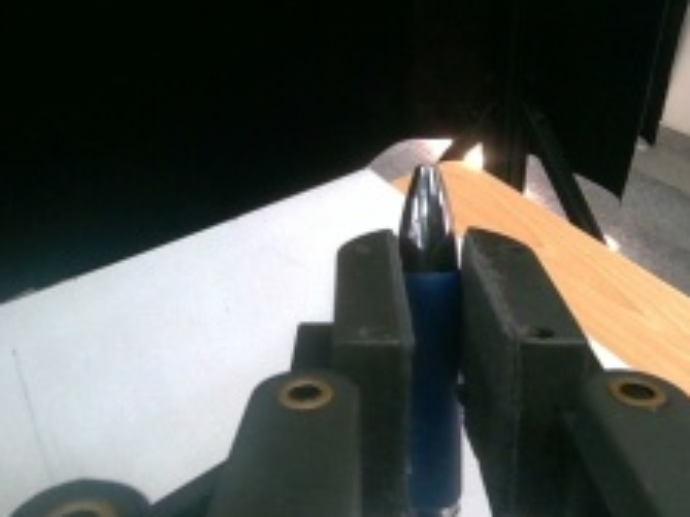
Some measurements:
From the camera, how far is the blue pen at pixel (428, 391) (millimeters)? 92
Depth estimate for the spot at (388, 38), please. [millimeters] 1208
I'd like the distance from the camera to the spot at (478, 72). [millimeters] 1438
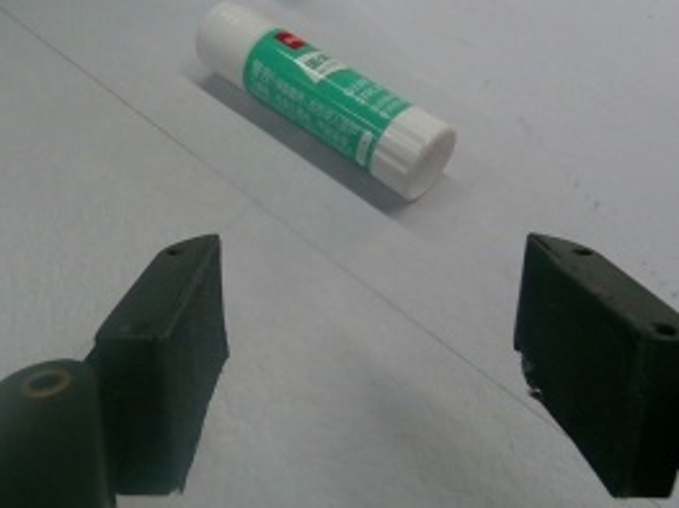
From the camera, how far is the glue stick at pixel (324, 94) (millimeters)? 173
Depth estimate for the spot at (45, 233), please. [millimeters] 174
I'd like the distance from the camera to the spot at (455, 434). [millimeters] 143
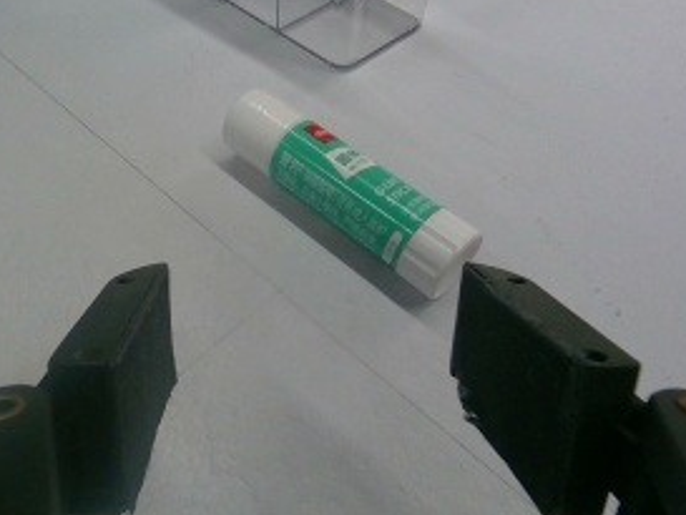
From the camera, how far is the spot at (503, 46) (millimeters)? 269
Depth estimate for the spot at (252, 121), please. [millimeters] 191
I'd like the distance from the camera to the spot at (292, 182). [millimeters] 186
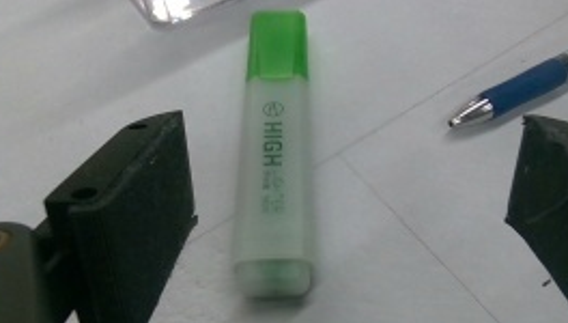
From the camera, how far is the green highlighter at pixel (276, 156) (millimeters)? 154
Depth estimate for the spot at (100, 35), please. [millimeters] 214
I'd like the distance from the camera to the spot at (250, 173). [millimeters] 151
